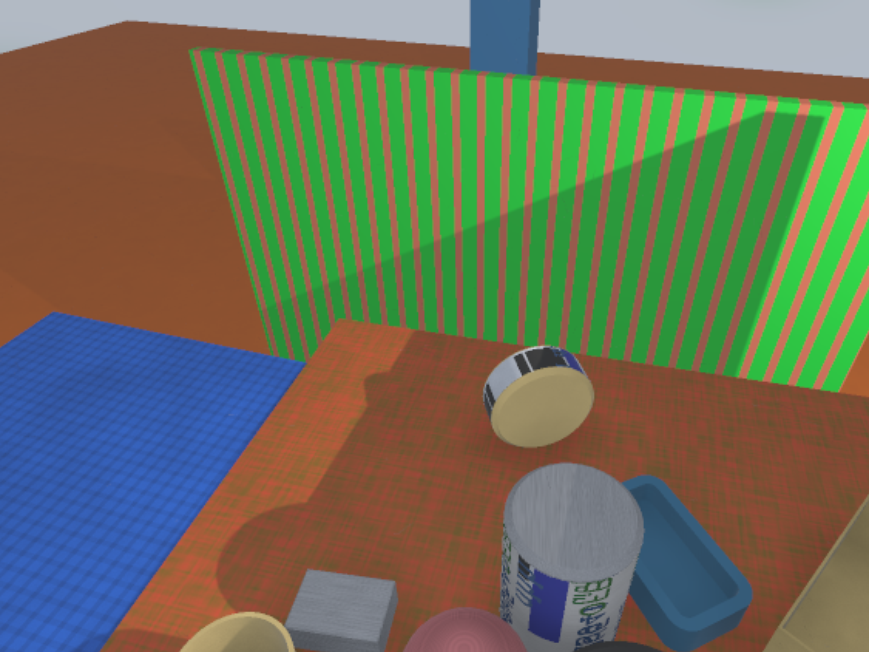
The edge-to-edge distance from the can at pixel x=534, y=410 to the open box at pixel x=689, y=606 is 6.5cm.
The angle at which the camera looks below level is 37 deg.
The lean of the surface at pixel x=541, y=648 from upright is 0 deg.
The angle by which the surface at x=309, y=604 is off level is 0 deg.
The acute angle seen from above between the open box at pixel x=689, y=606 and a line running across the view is 70 deg.
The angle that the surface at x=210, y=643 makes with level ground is 87 deg.
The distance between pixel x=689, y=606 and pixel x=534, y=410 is 16.9cm.
